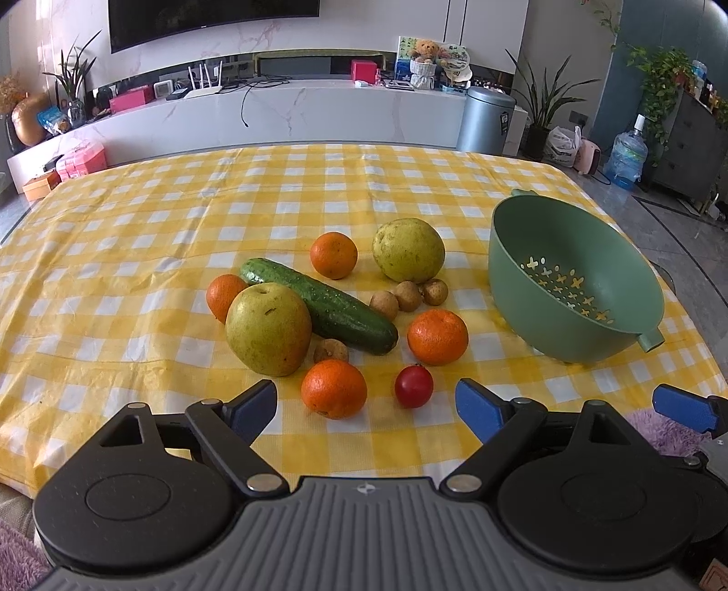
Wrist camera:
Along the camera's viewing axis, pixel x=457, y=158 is 0.574 metres out.
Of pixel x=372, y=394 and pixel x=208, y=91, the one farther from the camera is pixel x=208, y=91.
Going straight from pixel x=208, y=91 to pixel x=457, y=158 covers 1.501 metres.
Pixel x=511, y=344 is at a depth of 0.284 metres.
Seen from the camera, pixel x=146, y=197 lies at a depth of 0.424 metres.
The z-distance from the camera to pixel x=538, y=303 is 0.229 metres.
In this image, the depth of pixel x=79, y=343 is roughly 0.241 metres.
